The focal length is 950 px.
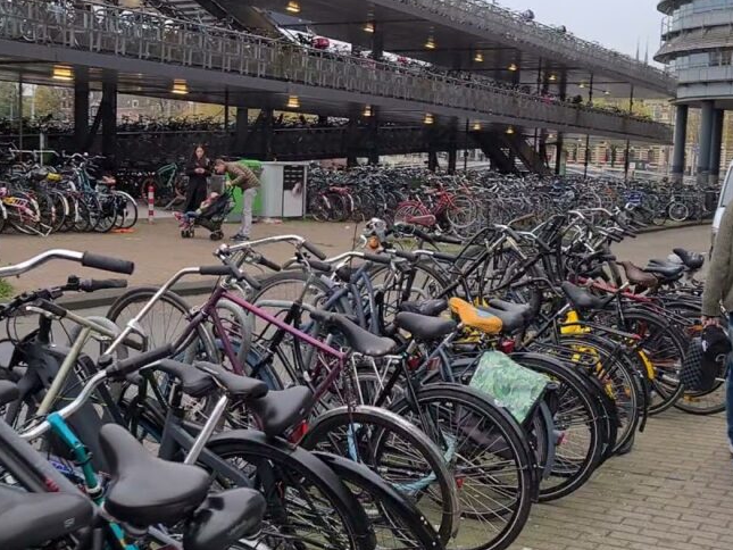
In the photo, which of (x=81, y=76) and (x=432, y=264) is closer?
(x=432, y=264)

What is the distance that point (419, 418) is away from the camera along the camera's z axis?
4.01 metres

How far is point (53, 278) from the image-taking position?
34.2 ft

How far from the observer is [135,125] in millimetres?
30337

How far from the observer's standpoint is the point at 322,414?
3982 millimetres

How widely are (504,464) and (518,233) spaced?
3272 mm

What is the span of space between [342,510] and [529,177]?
79.9 ft

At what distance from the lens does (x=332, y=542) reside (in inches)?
122

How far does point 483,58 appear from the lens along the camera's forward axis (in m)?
44.5

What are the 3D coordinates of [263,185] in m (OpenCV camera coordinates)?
(-2.16, -1.87, 19.70)

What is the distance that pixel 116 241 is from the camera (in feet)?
47.8

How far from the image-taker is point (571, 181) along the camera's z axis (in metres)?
27.2

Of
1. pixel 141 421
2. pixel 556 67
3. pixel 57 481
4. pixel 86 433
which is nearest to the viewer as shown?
pixel 57 481

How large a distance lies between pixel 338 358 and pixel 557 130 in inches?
1477

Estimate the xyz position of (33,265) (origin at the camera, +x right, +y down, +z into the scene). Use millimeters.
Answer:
(-1185, -34, 3304)

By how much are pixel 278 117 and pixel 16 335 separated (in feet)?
101

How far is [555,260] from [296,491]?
4.58m

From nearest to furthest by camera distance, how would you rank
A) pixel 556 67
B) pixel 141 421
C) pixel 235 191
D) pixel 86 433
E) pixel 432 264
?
pixel 86 433 → pixel 141 421 → pixel 432 264 → pixel 235 191 → pixel 556 67

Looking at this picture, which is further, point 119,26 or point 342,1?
point 342,1

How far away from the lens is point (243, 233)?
15.4 metres

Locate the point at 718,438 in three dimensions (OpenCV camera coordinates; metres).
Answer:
(2.25, 1.04, 6.25)

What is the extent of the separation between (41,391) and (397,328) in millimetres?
1734
